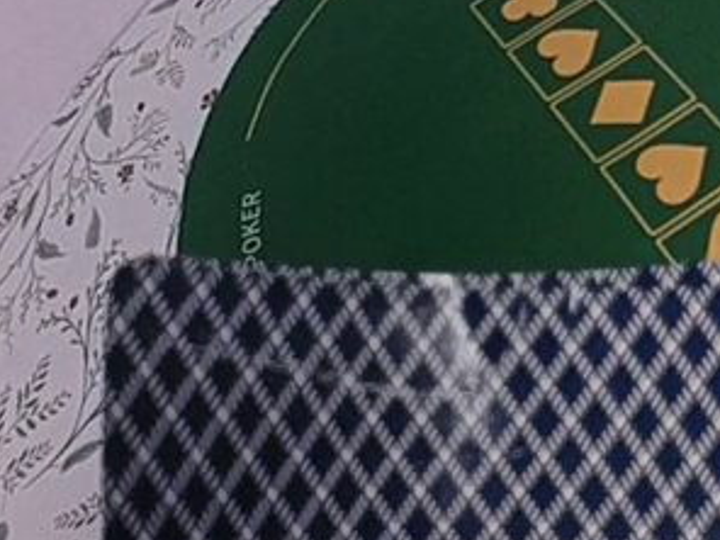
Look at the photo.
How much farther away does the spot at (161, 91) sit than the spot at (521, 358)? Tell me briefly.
About 46.6 centimetres further away.
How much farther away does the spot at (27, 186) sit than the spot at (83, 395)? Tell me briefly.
About 11.2 centimetres further away.
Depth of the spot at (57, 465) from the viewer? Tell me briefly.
That's 42.2 centimetres.
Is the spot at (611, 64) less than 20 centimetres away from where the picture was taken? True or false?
false
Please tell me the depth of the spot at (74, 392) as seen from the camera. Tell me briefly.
It's 43.9 centimetres away.
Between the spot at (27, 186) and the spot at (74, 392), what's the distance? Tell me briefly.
The distance is about 18.1 centimetres.
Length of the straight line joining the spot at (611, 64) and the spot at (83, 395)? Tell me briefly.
Looks like 32.3 centimetres.
